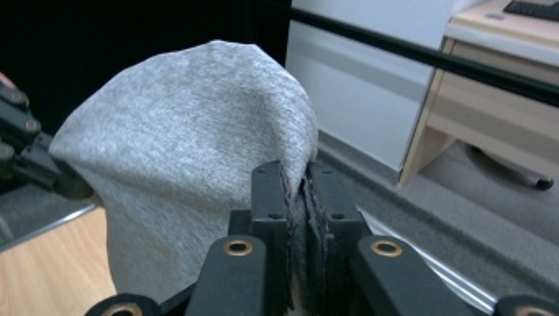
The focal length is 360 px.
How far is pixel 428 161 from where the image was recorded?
5.733 ft

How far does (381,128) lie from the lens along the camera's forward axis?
158.6cm

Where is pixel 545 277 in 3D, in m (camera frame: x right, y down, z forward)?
(0.920, 0.417, 1.264)

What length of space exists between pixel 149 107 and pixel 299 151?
7.0 centimetres

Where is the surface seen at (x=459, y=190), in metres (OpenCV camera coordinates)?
(0.799, 0.147, 1.615)

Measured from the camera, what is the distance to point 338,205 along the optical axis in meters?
0.083

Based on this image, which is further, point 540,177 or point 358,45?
point 540,177

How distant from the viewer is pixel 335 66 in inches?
63.92

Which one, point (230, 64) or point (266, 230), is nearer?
point (266, 230)

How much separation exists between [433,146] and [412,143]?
0.231 metres

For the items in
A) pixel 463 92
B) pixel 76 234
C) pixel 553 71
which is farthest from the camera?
pixel 463 92

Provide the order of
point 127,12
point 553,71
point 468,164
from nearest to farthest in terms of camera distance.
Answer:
point 553,71, point 127,12, point 468,164

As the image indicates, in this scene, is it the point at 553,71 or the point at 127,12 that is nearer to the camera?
the point at 553,71

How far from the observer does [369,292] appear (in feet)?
0.205

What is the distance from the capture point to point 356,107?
1630 millimetres

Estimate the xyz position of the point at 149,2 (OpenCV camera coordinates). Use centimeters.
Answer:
(-46.1, -55.3, 125.5)

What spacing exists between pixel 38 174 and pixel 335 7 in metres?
1.484

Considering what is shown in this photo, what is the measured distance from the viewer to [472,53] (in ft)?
3.968

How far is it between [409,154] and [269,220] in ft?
5.158

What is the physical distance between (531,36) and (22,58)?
5.052 ft

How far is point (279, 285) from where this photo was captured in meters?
0.077

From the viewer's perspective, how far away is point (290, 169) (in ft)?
0.327

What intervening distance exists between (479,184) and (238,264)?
1848 millimetres
